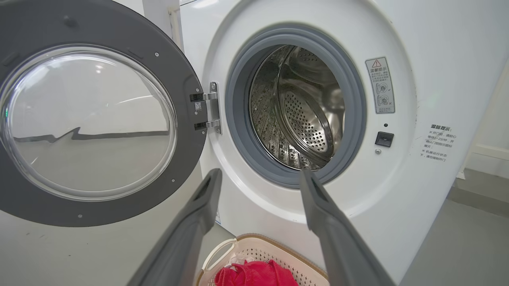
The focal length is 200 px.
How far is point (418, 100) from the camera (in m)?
0.24
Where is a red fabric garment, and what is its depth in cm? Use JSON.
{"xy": [259, 273], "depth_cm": 43.4}
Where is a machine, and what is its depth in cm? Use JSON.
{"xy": [329, 58], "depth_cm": 30.9}
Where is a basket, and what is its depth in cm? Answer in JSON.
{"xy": [255, 245], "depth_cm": 51.9}
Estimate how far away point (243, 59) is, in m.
0.42
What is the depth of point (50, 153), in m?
0.34
